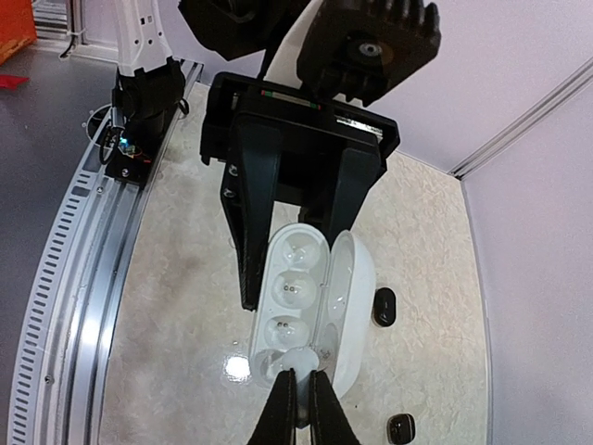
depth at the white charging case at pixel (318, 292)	116 mm
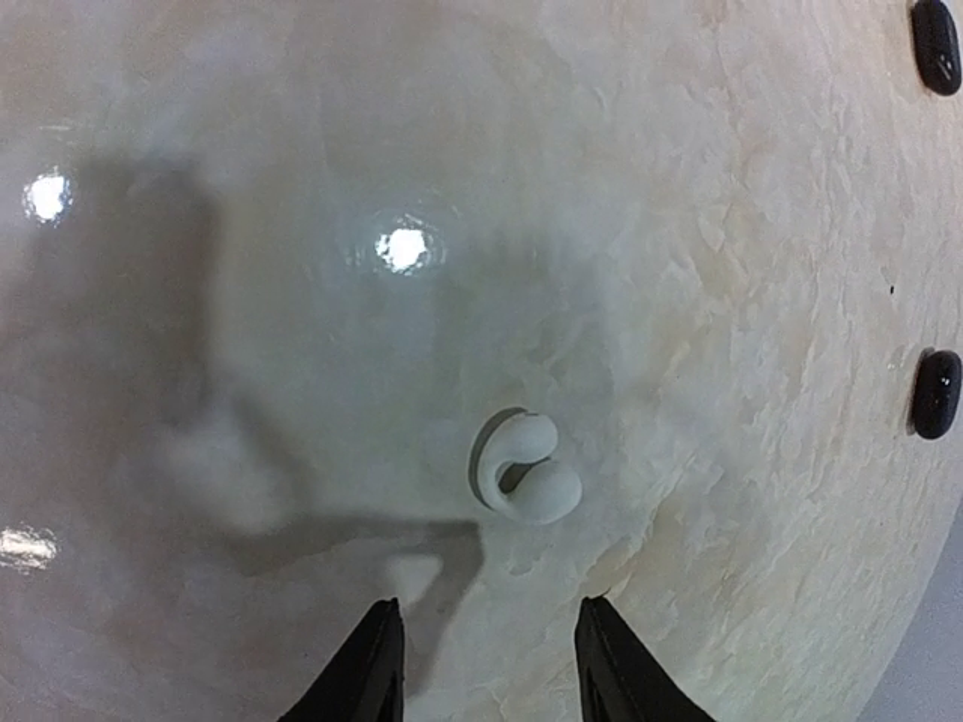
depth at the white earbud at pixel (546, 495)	117 mm
